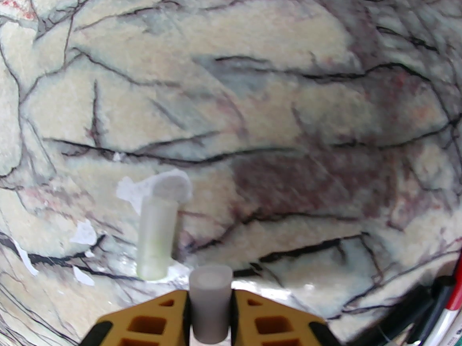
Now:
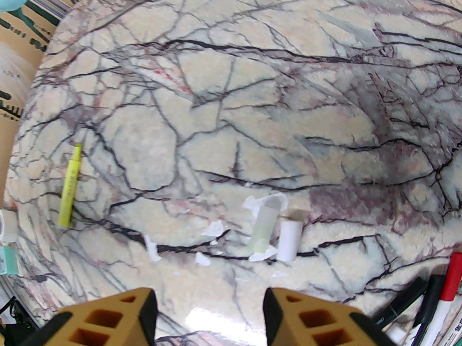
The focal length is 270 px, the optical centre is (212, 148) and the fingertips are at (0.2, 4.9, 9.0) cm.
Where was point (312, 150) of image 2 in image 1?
[231, 82]
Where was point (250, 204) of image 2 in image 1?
[127, 193]
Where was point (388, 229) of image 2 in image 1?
[381, 223]
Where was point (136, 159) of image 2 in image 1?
out of view
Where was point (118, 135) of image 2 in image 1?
out of view
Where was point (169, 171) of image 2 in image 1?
[15, 145]
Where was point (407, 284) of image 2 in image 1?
[404, 295]
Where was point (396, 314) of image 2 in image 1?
[388, 339]
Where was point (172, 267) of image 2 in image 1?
[53, 284]
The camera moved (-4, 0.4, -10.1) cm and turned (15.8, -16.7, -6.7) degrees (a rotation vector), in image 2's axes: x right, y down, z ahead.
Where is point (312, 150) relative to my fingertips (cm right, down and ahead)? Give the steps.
Match in image 1: (231, 82)
Lens distortion: small
Corrected for the turn = (231, 82) rotated by (-15.8, 16.7, 6.7) degrees = (316, 164)
Parallax in y = 164 − 150 = 14 px
Pixels from centre = 164 − 148 = 16 px
Depth = (focal length × move down − pixels from centre × move ahead) ÷ parallax = (270 × 0.4 − 16 × (-10.1)) ÷ 14 = (108 − (-161.6)) ÷ 14 = 269.6 ÷ 14 = 19.3 cm
Right of the camera ≈ 7.6 cm
Down from the camera ≈ 0.2 cm
From the fingertips = (right, down, depth) − fingertips = (7.6, 0.2, 19.3) − (0.2, 4.9, 9.0) = (7.4, -4.7, 10.3) cm
Is that point where the fingertips would close? no
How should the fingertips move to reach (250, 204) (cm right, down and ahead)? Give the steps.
Match in image 1: (127, 193)
Lens distortion: small
Corrected for the turn = (127, 193) rotated by (-15.8, 16.7, 6.7) degrees = (196, 265)
Parallax in y = 265 − 204 = 61 px
Pixels from centre = 265 − 148 = 117 px
Depth = (focal length × move down − pixels from centre × move ahead) ÷ parallax = (270 × 0.4 − 117 × (-10.1)) ÷ 61 = (108 − (-1181.7)) ÷ 61 = 1289.7 ÷ 61 = 21.1 cm
Right of the camera = (x − centre x) × depth ÷ focal length = (250 − 212) × 21.1 ÷ 270 = 3.0 cm
Down from the camera = (y − centre y) × depth ÷ focal length = (204 − 148) × 21.1 ÷ 270 = 4.4 cm
From the fingertips = (right, down, depth) − fingertips = (3.0, 4.4, 21.1) − (0.2, 4.9, 9.0) = (2.8, -0.5, 12.1) cm
Is that point where the fingertips would close? no
